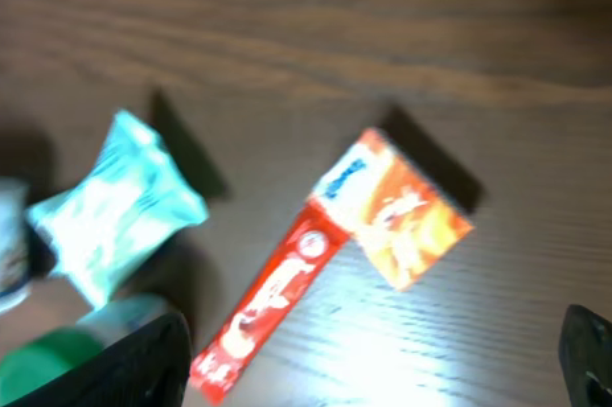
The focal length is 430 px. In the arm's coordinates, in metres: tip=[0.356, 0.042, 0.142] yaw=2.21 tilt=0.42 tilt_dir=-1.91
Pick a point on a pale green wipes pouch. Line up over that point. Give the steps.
Pale green wipes pouch: at (109, 220)
Where the gripper would land: (428, 240)
Gap right in the picture ≈ -0.195 m
Gap up in the picture ≈ 0.002 m
Picture right, in the arm's axes = (cos(yaw), sin(yaw)) = (cos(2.21), sin(2.21)) = (-0.597, 0.803)
Picture up, in the arm's axes = (-sin(yaw), cos(yaw)) = (-0.803, -0.597)
Move = gap right × picture right + gap up × picture up = -0.195 × (-0.597, 0.803) + 0.002 × (-0.803, -0.597) = (0.115, -0.158) m
Target = tip + move = (0.356, 0.042) + (0.115, -0.158) = (0.471, -0.116) m
Distance to move = √(0.115² + (-0.158)²) = 0.195 m
Lined up before the move (within 0.02 m)? 0.195 ≥ 0.02, so no
